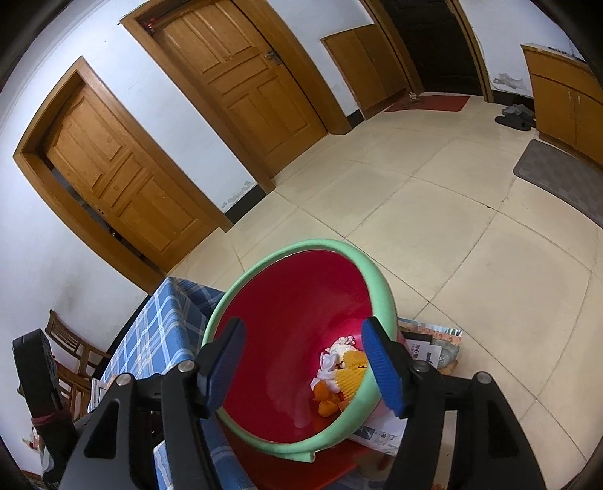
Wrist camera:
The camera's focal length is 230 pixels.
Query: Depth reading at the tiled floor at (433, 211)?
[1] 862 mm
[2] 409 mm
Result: [1] 862 mm
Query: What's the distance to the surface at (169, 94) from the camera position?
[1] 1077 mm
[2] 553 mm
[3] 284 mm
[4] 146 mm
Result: [1] 1077 mm
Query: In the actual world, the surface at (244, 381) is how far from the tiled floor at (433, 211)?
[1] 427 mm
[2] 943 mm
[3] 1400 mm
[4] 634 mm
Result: [2] 943 mm
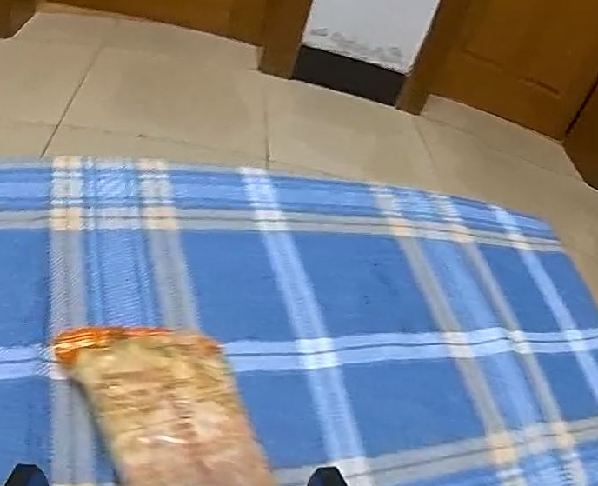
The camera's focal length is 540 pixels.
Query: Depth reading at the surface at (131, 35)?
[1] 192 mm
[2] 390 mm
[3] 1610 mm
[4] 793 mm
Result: [3] 1610 mm
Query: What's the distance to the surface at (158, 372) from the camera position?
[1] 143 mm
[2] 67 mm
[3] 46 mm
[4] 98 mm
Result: [1] 143 mm
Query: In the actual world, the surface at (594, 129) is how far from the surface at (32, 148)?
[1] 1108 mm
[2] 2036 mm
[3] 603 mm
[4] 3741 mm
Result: [2] 2036 mm
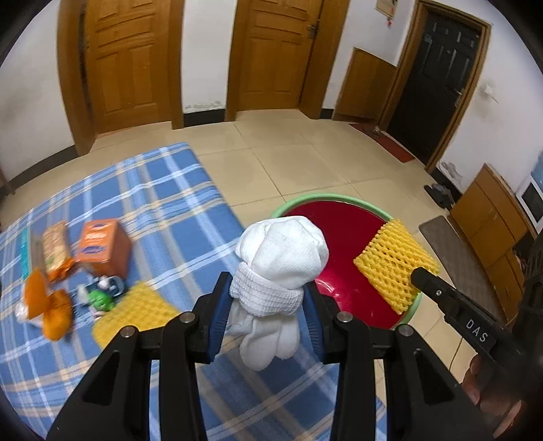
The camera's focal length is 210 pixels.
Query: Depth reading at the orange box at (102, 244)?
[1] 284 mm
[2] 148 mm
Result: [2] 148 mm
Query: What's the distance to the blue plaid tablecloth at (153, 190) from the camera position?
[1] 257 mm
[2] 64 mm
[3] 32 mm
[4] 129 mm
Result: [1] 257 mm
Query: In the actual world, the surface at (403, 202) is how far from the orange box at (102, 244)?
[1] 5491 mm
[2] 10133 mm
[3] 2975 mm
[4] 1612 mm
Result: [4] 1612 mm
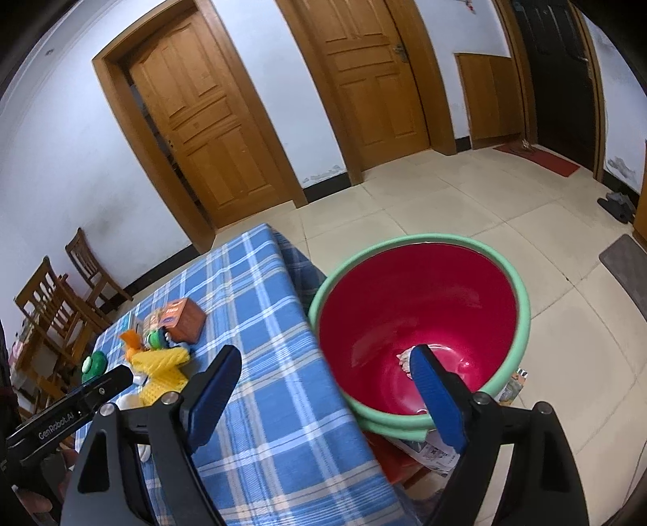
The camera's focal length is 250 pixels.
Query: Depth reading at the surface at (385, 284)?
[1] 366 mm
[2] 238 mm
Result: [1] 366 mm
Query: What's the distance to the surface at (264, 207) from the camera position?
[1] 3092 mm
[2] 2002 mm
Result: [2] 2002 mm
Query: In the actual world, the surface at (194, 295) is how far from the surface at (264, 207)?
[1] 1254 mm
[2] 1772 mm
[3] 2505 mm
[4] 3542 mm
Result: [2] 1772 mm
